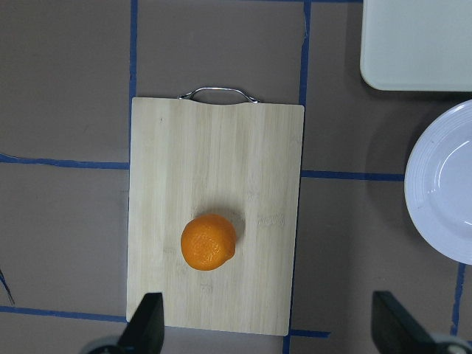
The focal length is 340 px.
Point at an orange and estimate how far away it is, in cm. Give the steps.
Pixel: (209, 236)
Endpoints: (208, 214), (208, 270)
Size in pixels = 270 − 214 = 56 px
True size ≈ 7.2 cm
Distance from the camera = focal length × true size / size in pixels = 340 × 7.2 / 56 = 43.7 cm
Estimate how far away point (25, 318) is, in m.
0.534
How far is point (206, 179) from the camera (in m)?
0.487
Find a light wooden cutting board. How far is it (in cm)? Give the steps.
Pixel: (225, 160)
Endpoints: (207, 328), (218, 105)
Size in pixels = √((218 − 207)² + (328 − 105)²) = 223 px
True size ≈ 32.5 cm
Distance from the camera = focal length × true size / size in pixels = 340 × 32.5 / 223 = 49.6 cm
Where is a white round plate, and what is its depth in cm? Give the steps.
Pixel: (438, 176)
Endpoints: (438, 117), (438, 250)
Size in pixels = 250 − 117 = 133 px
True size ≈ 17.4 cm
Distance from the camera = focal length × true size / size in pixels = 340 × 17.4 / 133 = 44.5 cm
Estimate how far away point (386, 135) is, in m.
0.474
